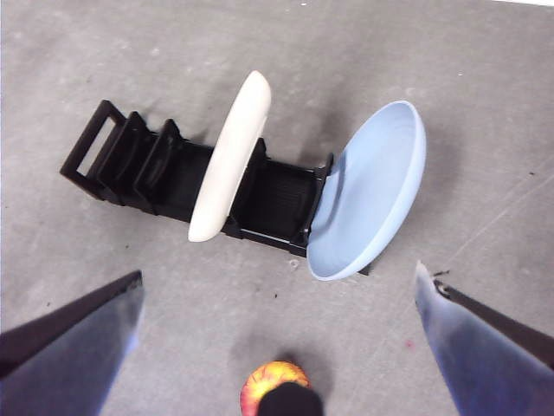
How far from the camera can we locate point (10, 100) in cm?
66.8

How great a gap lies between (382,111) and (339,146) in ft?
0.397

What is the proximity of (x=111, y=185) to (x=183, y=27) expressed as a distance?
0.328m

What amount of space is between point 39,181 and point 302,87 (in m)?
0.421

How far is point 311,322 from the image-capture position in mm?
452

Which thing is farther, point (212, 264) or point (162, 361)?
point (212, 264)

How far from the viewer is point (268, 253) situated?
49.3 cm

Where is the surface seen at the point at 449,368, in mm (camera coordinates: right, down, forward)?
(45, 44, 108)

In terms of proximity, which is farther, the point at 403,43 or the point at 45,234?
the point at 403,43

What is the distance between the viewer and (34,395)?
0.076 meters

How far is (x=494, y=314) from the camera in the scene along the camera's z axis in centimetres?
10.2

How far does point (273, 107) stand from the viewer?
582 millimetres

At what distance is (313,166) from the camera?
53.3 centimetres

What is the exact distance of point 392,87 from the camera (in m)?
0.564

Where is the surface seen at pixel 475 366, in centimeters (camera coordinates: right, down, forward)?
(4.7, 3.9, 9.7)

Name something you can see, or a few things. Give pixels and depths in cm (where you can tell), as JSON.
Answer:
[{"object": "cream-white plate", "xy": [232, 156], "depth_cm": 34.6}, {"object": "black plate rack", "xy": [148, 165], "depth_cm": 50.9}, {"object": "blue plate", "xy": [368, 191], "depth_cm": 43.3}, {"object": "red apple", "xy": [275, 383]}]

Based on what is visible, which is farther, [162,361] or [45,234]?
[45,234]

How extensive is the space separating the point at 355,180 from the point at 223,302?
0.218 metres
